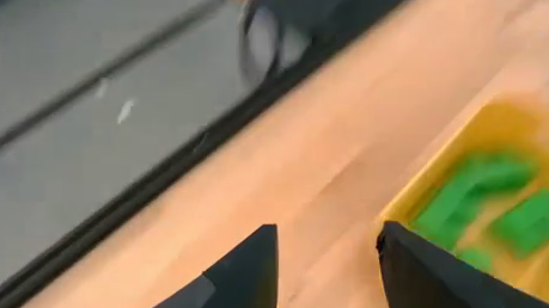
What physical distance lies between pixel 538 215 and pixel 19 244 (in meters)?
1.465

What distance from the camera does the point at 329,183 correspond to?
400mm

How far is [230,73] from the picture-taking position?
161.4cm

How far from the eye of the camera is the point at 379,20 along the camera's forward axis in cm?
51.1

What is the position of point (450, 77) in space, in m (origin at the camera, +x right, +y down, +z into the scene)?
(0.212, -0.093, 0.459)

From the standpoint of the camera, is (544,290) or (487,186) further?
(487,186)

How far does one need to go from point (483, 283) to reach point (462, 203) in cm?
31.8

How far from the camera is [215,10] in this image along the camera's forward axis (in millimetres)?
1808

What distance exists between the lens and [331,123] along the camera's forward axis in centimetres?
43.8

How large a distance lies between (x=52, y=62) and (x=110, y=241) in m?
1.638

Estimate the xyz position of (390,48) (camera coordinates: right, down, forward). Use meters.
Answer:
(0.148, -0.134, 0.490)

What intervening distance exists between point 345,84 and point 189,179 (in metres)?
0.213

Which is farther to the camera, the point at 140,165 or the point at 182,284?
the point at 140,165

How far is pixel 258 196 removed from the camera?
399 millimetres

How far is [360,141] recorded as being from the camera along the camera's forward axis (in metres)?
0.423

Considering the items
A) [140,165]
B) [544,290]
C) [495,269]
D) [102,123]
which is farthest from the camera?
[102,123]

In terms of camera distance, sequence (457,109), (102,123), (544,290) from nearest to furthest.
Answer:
(544,290) → (457,109) → (102,123)

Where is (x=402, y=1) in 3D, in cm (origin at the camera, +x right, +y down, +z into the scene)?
(17.4, -20.7, 52.4)

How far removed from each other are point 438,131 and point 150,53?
151.6cm

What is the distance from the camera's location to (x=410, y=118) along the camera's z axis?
0.433 m

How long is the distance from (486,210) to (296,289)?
7.88 inches

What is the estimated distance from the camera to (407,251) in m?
0.080

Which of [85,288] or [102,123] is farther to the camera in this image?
[102,123]
